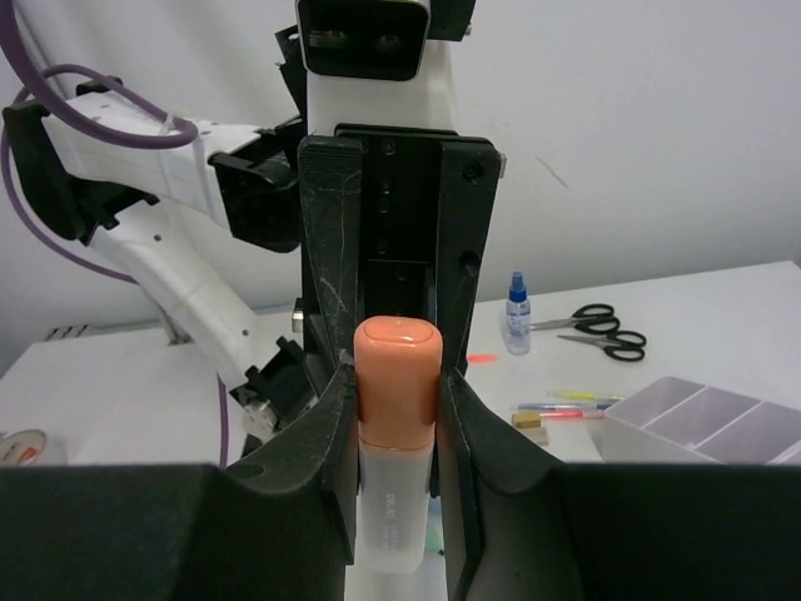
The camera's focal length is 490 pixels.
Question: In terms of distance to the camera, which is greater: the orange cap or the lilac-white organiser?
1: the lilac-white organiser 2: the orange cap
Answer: 1

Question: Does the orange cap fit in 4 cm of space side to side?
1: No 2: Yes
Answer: 2

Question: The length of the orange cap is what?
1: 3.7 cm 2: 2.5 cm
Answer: 1

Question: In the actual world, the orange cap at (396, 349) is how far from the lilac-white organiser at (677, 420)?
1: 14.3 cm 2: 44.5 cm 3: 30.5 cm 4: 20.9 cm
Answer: 2

